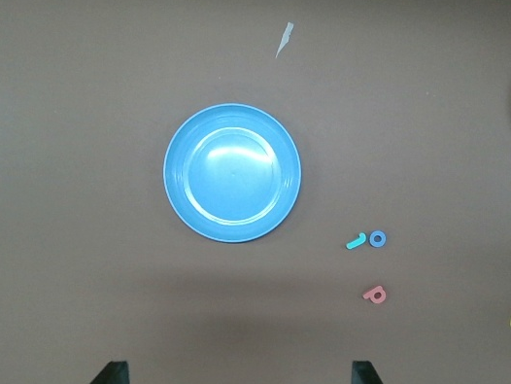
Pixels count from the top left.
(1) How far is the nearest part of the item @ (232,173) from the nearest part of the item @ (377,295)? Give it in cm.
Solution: 17.1
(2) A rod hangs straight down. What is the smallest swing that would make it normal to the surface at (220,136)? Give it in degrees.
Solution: 5
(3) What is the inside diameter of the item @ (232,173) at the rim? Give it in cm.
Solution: 18.6
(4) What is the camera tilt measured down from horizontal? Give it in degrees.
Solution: 89
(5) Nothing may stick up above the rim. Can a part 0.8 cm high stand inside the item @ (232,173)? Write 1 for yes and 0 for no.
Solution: 1
